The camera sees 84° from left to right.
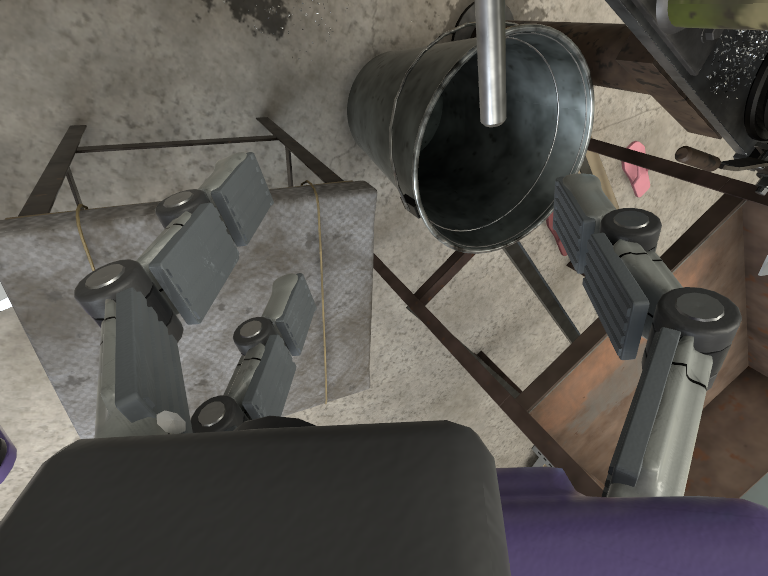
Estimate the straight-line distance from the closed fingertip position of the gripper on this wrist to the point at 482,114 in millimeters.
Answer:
171

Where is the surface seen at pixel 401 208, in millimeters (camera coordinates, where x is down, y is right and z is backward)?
(-210, 46, -1120)

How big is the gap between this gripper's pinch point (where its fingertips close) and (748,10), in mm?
369

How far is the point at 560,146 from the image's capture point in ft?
2.549

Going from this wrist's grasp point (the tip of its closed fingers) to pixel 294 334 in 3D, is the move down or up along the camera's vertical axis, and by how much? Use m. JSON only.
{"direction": "down", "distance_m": 0.036}

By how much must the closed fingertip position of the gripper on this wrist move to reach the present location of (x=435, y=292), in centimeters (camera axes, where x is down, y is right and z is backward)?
(2.7, 10.0, -75.9)

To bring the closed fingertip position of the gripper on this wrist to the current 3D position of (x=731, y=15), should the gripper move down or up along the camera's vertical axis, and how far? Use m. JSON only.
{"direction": "up", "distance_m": 0.196}

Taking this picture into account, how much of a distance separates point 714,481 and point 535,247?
0.786 meters

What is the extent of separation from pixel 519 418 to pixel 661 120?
127.5 centimetres

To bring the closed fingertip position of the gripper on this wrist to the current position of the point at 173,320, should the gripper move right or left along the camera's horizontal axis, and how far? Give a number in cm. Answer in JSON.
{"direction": "left", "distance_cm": 6.4}

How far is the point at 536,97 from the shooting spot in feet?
2.547

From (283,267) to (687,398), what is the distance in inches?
17.44

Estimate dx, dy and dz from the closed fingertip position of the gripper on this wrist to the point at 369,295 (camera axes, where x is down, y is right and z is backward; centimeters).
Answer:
(2.8, -3.0, -41.1)

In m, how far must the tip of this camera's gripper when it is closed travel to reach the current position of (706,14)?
0.381

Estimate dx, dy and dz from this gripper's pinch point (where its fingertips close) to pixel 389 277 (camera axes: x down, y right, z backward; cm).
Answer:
(-0.7, 0.2, -83.3)

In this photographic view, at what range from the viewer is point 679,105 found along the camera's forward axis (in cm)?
56.3

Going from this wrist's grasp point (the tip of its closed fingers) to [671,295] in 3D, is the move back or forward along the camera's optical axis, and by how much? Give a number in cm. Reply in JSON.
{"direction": "back", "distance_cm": 5.9}

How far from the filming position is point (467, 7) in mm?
929

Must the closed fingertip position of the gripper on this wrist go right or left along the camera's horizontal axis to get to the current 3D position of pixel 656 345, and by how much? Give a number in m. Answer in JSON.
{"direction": "right", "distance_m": 0.045}

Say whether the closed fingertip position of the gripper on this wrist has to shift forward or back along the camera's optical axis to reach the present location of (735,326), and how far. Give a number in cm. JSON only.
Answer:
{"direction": "back", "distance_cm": 6.7}
